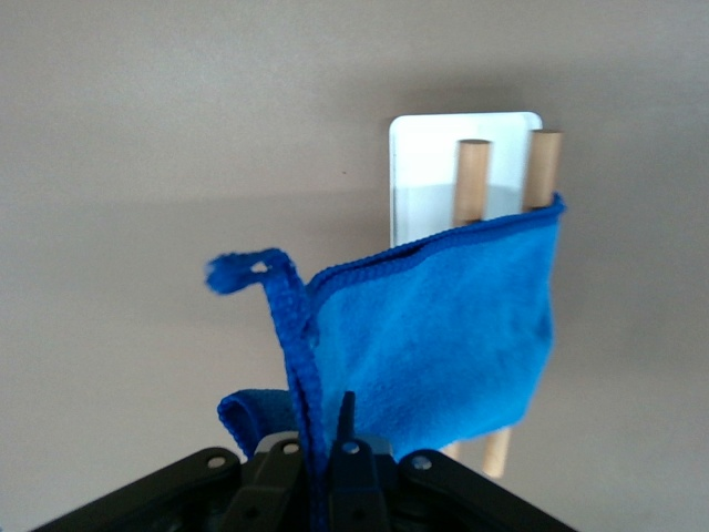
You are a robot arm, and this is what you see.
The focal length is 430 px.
Q1. What's the depth of the towel at 443,344 in this frame? Give it in centimeters. Number only.
A1. 22.6

Q2. distance camera the plate at 427,166
Give it in centimeters. Number only.
A2. 32.5

Q3. Looking at this photo, is the rods at 473,178 farther from the camera than the spot at pixel 422,137? (Y/N)
A3. N

Q4. How far back from the spot at pixel 512,101 is the spot at pixel 594,280 along the optical axis? Give it in centimeters. Number only.
A4. 4.6

Q5. Which one is deeper in the image, the spot at pixel 76,427 or the spot at pixel 533,244?
A5. spot at pixel 76,427

Q6. What is the depth value of the spot at pixel 413,145? Give it in centimeters. Number only.
A6. 31.9

